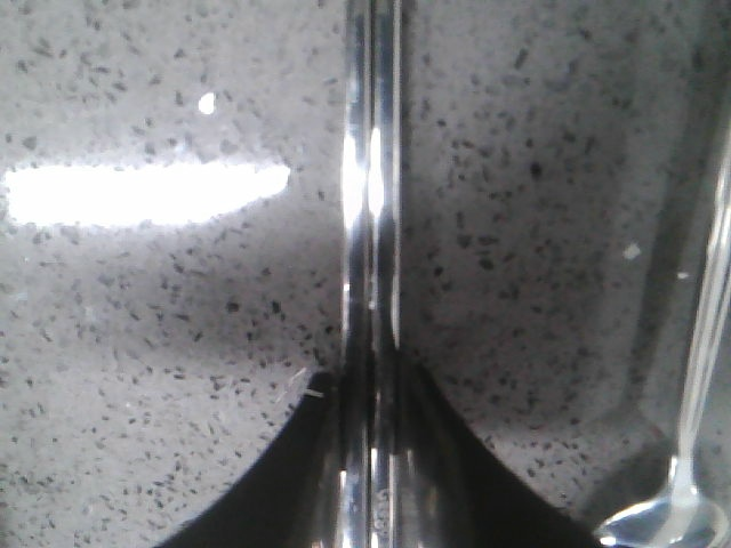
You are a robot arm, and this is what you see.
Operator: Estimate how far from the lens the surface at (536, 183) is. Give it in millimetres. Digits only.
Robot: 109
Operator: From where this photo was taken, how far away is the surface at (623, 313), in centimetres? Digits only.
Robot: 12.0
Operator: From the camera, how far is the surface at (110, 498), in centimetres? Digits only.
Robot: 13.6
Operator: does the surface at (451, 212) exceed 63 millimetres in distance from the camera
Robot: yes
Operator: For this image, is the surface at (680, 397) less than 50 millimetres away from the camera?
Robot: no
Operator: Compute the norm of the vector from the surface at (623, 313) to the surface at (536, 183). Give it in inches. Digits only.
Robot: 1.4
